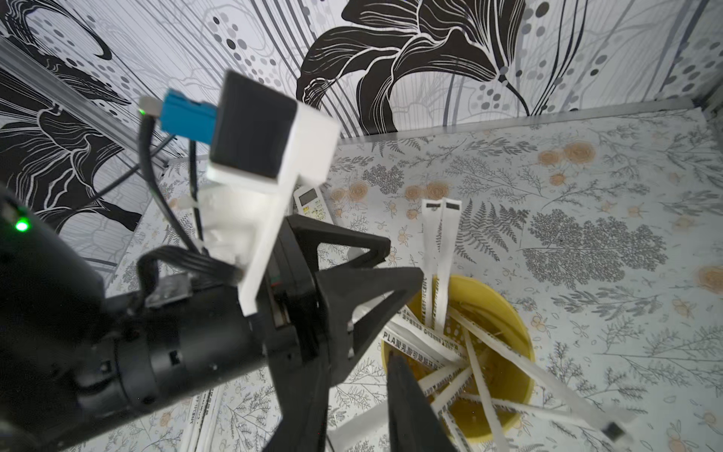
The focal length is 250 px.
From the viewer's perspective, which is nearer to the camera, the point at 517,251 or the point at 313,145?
the point at 313,145

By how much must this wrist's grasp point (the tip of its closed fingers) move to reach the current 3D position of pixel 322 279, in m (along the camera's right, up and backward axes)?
(-0.019, 0.025, -0.034)

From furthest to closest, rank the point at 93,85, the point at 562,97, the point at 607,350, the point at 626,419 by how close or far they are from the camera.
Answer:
the point at 93,85 > the point at 562,97 > the point at 607,350 > the point at 626,419

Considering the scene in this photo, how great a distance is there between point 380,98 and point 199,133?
44.8cm

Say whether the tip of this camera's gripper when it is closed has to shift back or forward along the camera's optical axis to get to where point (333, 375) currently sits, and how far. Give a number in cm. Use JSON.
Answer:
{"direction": "forward", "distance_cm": 4.5}

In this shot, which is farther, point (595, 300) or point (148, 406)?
point (595, 300)

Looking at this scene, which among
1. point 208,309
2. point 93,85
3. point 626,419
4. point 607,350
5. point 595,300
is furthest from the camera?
point 93,85

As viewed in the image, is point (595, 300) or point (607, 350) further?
point (595, 300)

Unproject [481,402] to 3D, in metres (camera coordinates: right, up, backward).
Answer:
(0.096, -0.128, -0.197)

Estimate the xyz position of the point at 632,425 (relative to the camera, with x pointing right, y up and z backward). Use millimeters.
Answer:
(285, -192, -262)

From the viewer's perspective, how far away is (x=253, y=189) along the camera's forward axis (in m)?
0.096

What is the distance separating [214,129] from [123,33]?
0.585 m

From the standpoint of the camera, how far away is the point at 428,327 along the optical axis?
24.1 centimetres

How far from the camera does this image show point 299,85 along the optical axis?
0.487 meters

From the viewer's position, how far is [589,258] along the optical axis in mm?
330

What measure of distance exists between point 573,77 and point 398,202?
0.323 meters

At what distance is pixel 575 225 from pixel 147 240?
0.861 meters

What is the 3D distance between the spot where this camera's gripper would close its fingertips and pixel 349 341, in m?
0.050

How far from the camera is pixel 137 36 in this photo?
0.447m

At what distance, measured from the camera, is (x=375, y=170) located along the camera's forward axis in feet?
1.617

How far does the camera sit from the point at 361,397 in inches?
13.65

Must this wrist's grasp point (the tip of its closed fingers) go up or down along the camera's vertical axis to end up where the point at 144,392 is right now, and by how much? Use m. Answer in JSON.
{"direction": "down", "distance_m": 0.017}

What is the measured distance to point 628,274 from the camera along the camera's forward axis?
0.311 meters

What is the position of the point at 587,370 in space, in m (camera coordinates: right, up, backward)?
(0.262, -0.154, -0.288)

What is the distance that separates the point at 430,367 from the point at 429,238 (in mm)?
126

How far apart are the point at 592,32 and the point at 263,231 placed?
1.625 feet

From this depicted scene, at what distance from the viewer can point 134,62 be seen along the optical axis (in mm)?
495
